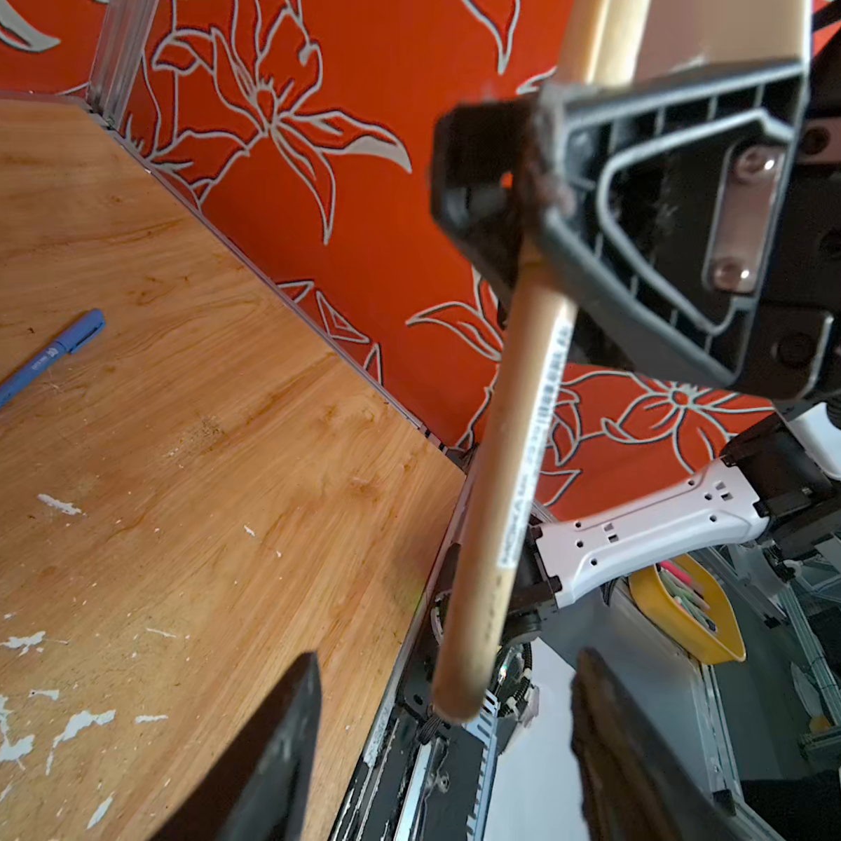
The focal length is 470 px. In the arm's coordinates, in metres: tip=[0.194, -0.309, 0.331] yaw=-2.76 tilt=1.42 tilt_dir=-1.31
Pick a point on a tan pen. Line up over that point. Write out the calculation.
Tan pen: at (488, 544)
Spot straight below the gripper: (442, 677)
Error right in the picture ≈ -0.011 m (measured in the arm's xy plane; from this camera angle, the point appears right of the landing spot)
Error up in the picture ≈ 0.008 m
Picture right, in the arm's axes = (cos(yaw), sin(yaw)) = (cos(-2.76), sin(-2.76)) = (-0.928, -0.372)
Picture up, in the arm's axes = (-sin(yaw), cos(yaw)) = (0.372, -0.928)
Move = error right × picture right + error up × picture up = -0.011 × (-0.928, -0.372) + 0.008 × (0.372, -0.928) = (0.013, -0.003) m
Target = tip + move = (0.194, -0.309) + (0.013, -0.003) = (0.207, -0.312) m
Distance to move = √(0.013² + (-0.003)²) = 0.013 m
Lined up before the move (within 0.02 m)? 0.013 < 0.02, so yes
